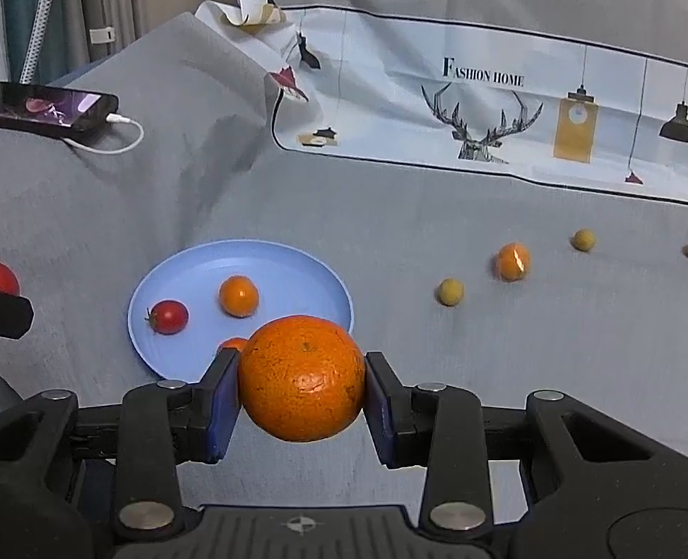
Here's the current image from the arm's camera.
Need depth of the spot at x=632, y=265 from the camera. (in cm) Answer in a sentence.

It's about 59.1 centimetres away.

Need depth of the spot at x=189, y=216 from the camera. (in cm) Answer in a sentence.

It's about 56.4 centimetres away.

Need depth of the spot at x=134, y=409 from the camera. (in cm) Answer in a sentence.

It's about 8.6 centimetres away.

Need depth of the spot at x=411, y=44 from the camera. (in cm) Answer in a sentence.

It's about 75.8 centimetres away.

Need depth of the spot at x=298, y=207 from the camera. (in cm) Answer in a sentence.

It's about 65.3 centimetres away.

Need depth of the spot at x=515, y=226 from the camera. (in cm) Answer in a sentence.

It's about 64.2 centimetres away.

